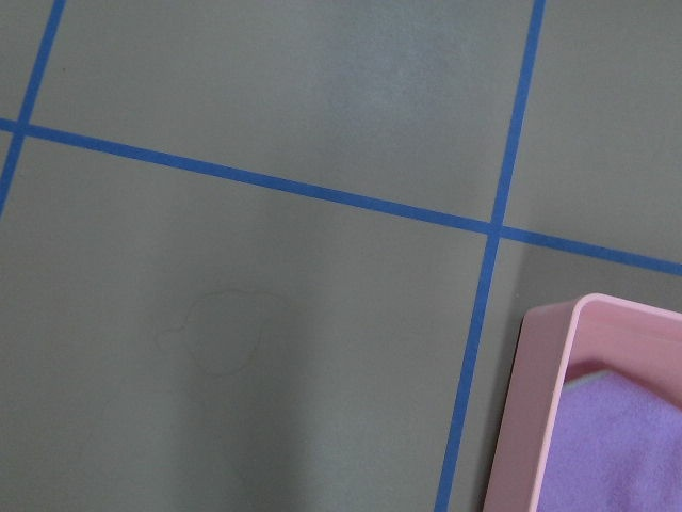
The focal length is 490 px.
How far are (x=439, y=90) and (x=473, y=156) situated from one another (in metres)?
0.06

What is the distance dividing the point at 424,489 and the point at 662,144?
347 mm

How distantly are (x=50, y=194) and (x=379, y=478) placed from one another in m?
0.35

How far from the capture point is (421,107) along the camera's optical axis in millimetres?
417

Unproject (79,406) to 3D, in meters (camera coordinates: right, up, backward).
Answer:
(-0.209, -0.121, -0.390)

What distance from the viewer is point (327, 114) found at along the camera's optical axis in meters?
0.41

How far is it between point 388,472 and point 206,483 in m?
0.14

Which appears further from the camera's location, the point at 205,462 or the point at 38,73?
the point at 38,73

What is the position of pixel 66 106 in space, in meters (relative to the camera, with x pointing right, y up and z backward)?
(-0.232, 0.125, -0.414)

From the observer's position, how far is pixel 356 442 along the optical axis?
391 mm

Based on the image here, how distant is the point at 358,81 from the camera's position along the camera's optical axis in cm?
41.8

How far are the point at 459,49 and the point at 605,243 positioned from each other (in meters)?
0.20

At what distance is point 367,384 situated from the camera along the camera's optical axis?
395mm

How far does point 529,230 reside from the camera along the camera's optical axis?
408 mm

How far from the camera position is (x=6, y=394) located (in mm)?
390

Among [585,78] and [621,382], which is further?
[585,78]

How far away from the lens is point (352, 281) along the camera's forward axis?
1.321ft

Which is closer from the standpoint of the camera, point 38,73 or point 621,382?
point 621,382

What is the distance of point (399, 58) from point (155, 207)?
24.1 centimetres

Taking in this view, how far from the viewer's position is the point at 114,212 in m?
0.41

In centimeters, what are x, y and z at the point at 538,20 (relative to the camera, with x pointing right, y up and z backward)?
(17.0, 20.2, -42.5)
